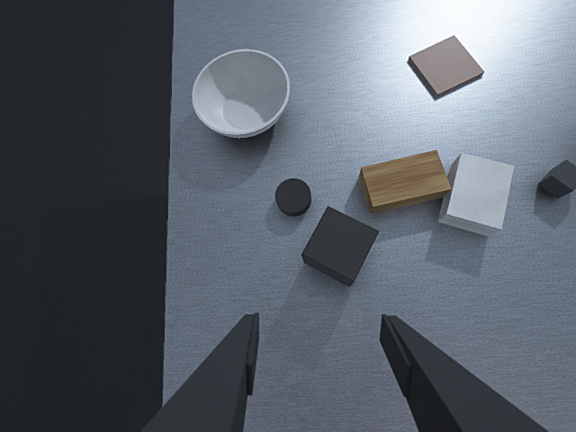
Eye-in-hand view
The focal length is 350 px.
Question: Now find how far the tile seen at (445, 65) is from the bowl seen at (241, 93). I need it in cm.
Answer: 25.7

Question: What's the distance to the tile seen at (445, 65) from the camera position? I need it in cm.
Answer: 42.7

Question: Is the camera closer to the block seen at (339, 246) than to the bowl seen at (241, 93)? (yes/no)
Answer: Yes.

Question: quick q: the point at (420, 89) under 88cm from the cam? (yes/no)
Answer: Yes.

